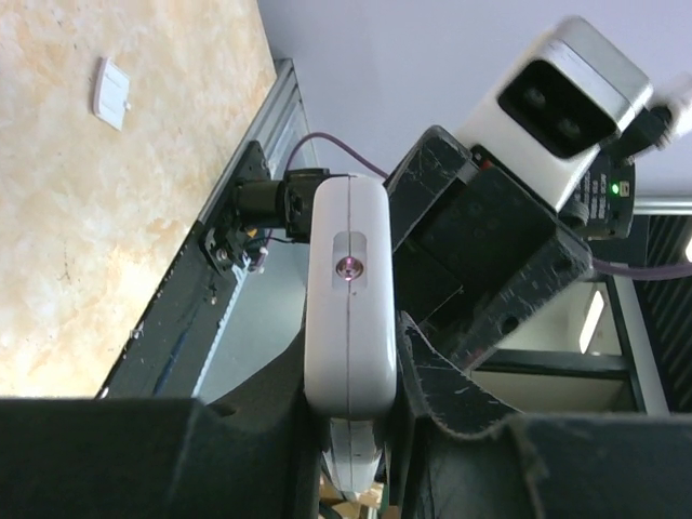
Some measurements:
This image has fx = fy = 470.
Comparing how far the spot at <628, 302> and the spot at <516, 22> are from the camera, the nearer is the spot at <516, 22>.
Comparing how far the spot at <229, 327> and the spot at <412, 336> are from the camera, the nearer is the spot at <412, 336>.
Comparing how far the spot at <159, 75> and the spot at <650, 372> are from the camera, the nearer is the spot at <159, 75>.
